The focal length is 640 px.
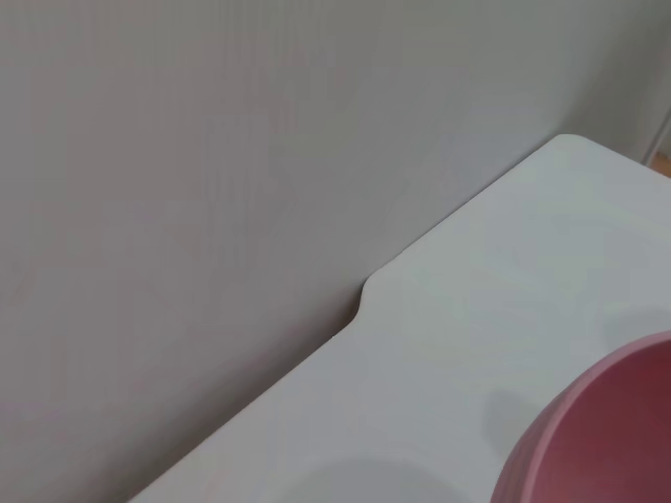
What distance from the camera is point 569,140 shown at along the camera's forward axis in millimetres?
772

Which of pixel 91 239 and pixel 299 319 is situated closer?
pixel 91 239

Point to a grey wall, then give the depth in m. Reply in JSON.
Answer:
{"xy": [211, 157], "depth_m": 0.331}

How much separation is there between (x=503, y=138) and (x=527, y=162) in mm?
91

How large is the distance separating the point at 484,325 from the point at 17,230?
0.384 m

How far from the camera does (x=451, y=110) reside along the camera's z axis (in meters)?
0.523

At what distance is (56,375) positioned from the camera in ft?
1.077

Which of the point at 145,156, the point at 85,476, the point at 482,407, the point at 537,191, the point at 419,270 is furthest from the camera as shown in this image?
the point at 537,191

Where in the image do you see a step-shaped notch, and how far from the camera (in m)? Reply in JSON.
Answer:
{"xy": [362, 299], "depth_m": 0.550}

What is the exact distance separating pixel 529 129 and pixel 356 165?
328mm

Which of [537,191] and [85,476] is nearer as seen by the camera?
[85,476]

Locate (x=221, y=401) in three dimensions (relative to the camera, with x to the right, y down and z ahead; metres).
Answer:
(-0.080, 0.111, 0.481)

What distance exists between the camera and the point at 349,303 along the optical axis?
1.863 ft

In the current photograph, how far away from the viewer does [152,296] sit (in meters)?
0.353

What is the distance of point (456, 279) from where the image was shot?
1.898ft

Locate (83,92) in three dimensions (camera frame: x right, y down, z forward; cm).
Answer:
(-9.7, -6.4, 25.5)

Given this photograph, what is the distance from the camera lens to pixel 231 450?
437 mm

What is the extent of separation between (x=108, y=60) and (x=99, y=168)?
0.048 meters

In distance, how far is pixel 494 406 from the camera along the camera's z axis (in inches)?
18.87
